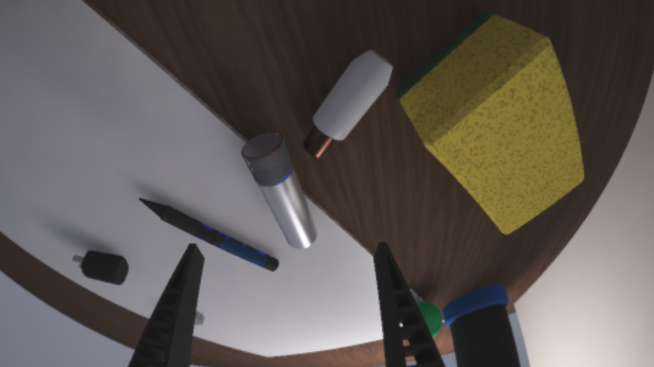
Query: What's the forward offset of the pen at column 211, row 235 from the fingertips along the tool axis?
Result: 1.1 in
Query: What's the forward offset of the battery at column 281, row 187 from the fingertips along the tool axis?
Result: 0.7 in
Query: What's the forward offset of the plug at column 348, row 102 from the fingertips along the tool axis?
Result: 0.9 in
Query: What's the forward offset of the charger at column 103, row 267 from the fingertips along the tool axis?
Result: 0.7 in
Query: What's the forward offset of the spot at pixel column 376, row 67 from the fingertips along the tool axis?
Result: 1.0 in
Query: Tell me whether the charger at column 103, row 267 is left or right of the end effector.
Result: left
